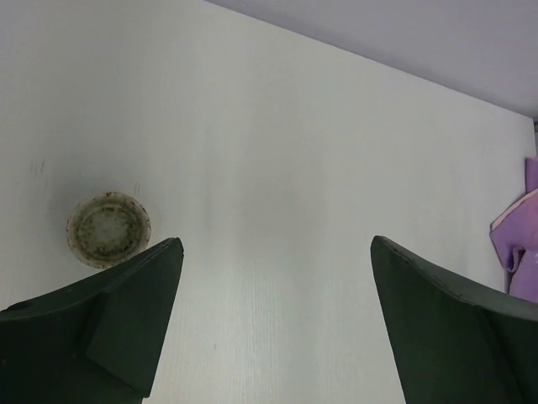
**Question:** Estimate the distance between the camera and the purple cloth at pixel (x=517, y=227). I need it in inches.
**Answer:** about 26.7 inches

